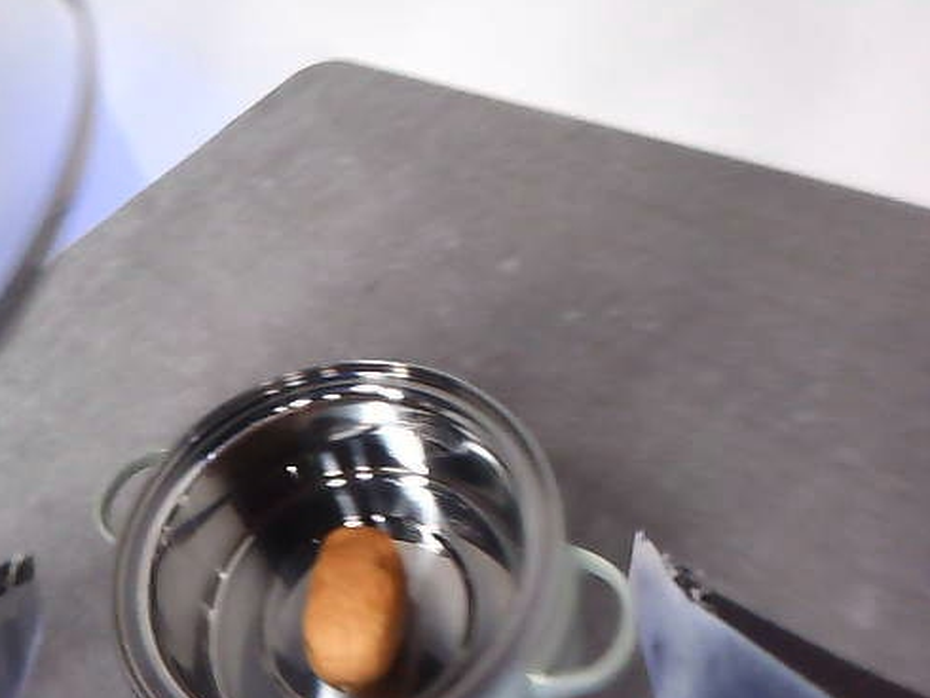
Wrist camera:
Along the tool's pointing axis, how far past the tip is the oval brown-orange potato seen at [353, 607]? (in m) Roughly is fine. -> about 0.26 m
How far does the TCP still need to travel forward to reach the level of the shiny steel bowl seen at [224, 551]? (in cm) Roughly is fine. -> about 35 cm
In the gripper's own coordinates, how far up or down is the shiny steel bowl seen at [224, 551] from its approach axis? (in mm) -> down by 201 mm
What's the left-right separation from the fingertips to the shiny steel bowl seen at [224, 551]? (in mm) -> left by 73 mm
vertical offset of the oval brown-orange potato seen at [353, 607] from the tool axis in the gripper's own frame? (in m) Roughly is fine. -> down by 0.18 m
